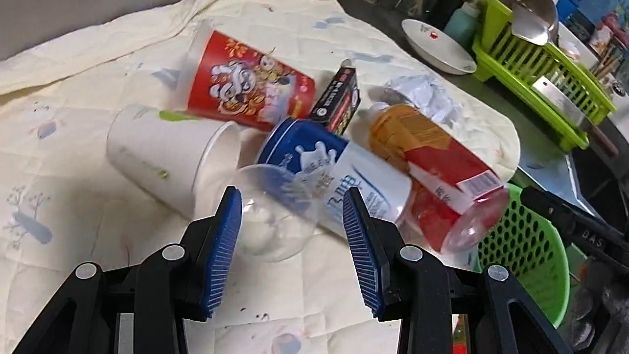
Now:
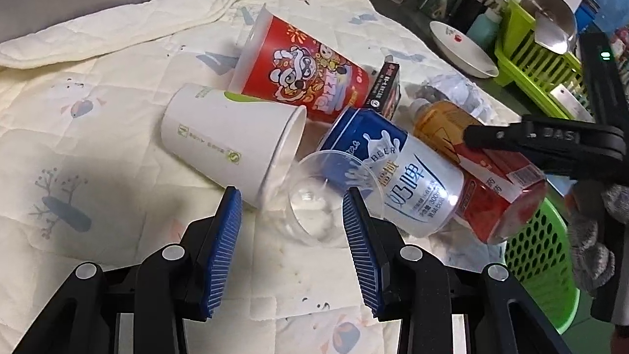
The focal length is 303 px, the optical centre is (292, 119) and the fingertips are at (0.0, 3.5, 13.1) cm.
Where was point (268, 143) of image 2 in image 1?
[192, 162]
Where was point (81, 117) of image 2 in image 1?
[46, 138]
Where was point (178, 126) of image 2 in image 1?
[118, 146]
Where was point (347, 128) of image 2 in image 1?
[280, 141]
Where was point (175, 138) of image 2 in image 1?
[118, 157]
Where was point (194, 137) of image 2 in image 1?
[132, 156]
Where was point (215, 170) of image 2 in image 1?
[153, 186]
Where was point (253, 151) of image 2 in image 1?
[179, 168]
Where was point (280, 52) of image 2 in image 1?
[218, 67]
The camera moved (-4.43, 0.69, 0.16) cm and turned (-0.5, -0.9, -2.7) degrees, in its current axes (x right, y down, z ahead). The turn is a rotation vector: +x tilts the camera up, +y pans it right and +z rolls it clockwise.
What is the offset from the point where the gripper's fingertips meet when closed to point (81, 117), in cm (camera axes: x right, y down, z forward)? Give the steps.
In image 1: (46, 138)
Lens distortion: too large to triangulate
Depth ≈ 20.9 cm
Right of the camera ≈ -17.7 cm
Down from the camera ≈ -0.1 cm
From the fingertips = (right, down, depth) − fingertips = (-17.7, -0.1, 20.9) − (0.0, 3.5, 13.1) = (-17.7, -3.6, 7.8) cm
Between the fingers? no
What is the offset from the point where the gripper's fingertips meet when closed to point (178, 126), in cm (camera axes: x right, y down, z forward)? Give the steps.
In image 1: (118, 146)
Lens distortion: too large to triangulate
Depth ≈ 18.5 cm
Right of the camera ≈ -7.4 cm
Down from the camera ≈ 0.5 cm
From the fingertips = (right, down, depth) − fingertips = (-7.4, 0.5, 18.5) − (0.0, 3.5, 13.1) = (-7.4, -3.0, 5.4) cm
Between the fingers? no
